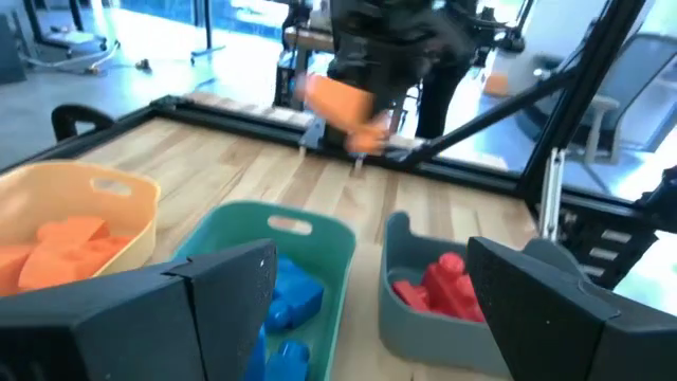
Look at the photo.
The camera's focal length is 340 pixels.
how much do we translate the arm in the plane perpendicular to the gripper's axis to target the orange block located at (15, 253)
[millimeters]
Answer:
309 to the left, 102 down
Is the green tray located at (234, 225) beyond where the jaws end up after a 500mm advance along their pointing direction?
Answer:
Nope
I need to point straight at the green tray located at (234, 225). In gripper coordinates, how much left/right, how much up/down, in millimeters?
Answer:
123 to the left, 97 down
